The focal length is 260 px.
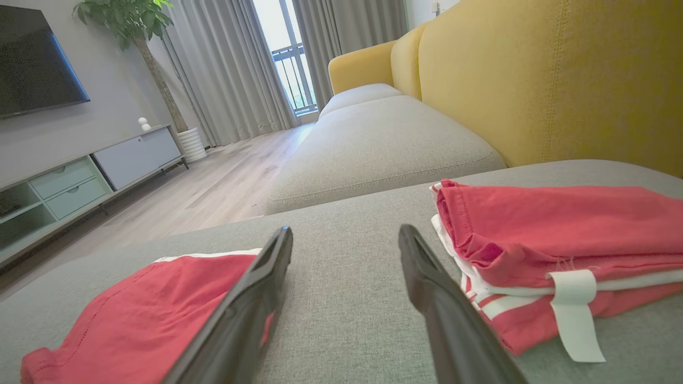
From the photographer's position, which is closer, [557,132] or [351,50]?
[557,132]

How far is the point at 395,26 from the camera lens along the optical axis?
3.055m

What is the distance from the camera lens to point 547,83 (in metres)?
0.438

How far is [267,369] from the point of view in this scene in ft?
0.610

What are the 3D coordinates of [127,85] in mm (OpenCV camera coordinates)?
(-2205, -1312, 2608)

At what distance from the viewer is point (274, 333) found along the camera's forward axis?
0.690ft

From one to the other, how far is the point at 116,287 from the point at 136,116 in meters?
3.269

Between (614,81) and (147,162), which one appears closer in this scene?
(614,81)

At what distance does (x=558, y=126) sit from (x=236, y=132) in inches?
156.78

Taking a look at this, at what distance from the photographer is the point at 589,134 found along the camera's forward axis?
444 mm

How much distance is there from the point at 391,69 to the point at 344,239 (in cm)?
257.1

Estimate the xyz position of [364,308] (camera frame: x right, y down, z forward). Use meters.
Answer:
(0.018, 0.077, 0.213)

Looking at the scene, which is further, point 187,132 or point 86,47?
point 187,132

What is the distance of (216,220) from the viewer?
145.4 centimetres

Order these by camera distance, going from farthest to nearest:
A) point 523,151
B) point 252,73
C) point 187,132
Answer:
point 252,73 > point 187,132 > point 523,151

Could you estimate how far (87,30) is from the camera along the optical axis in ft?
7.357

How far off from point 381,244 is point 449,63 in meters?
0.864

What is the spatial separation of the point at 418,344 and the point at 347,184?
430 millimetres

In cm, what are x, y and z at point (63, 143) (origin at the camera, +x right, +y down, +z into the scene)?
(-215.1, -53.8, 192.7)

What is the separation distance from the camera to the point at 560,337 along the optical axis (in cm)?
16.1

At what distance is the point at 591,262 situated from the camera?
0.561ft

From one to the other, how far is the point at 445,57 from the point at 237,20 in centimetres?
331.9

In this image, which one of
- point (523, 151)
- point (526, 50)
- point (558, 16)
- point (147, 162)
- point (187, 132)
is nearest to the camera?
point (558, 16)
